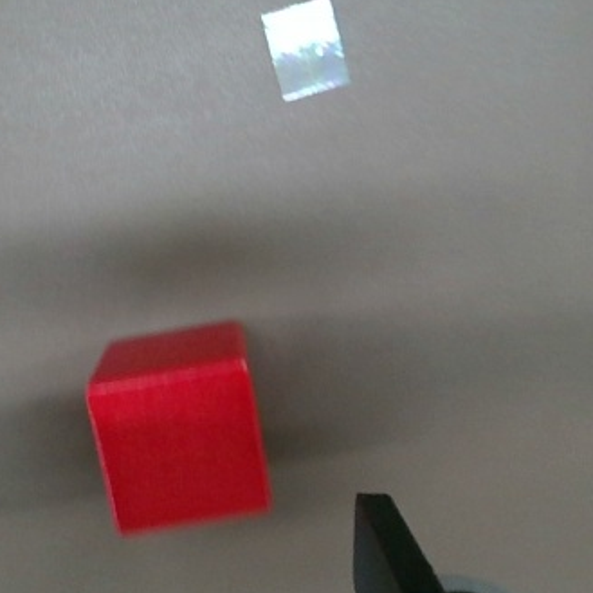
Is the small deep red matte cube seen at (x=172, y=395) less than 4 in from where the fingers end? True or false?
True
